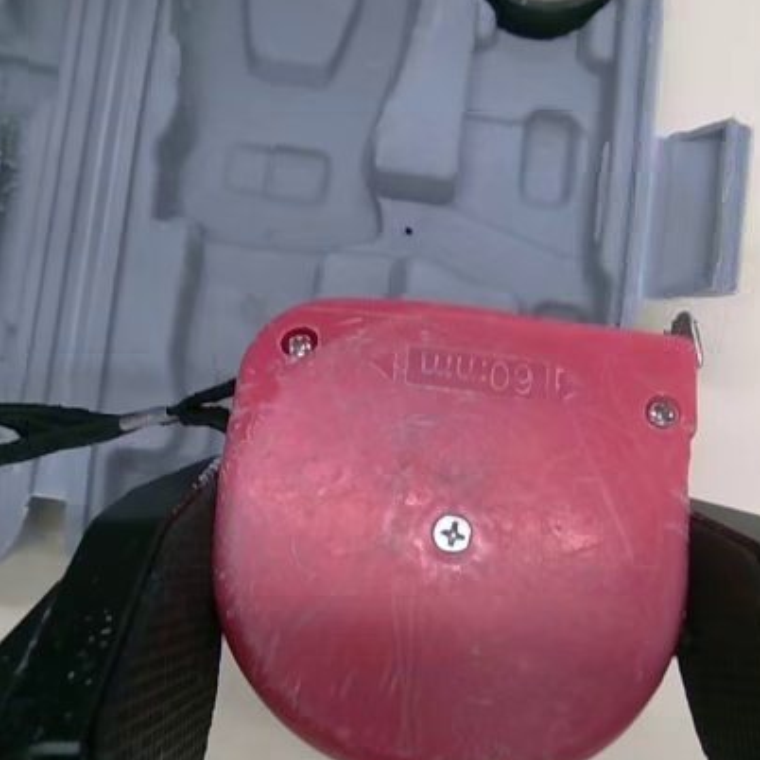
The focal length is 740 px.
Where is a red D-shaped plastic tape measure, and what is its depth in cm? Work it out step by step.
Location: (452, 530)
Opposite edges: (218, 525), (685, 567)
Size in the image = sqrt((685 - 218)^2 + (567 - 525)^2) = 469 px
Real size: about 5.5 cm
Distance = focal length * real size / size in the image = 740 * 5.5 / 469 = 8.7 cm
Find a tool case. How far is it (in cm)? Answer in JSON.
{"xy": [86, 184], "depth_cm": 16.0}
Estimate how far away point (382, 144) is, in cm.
16.8
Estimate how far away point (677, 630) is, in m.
0.086
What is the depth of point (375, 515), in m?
0.085
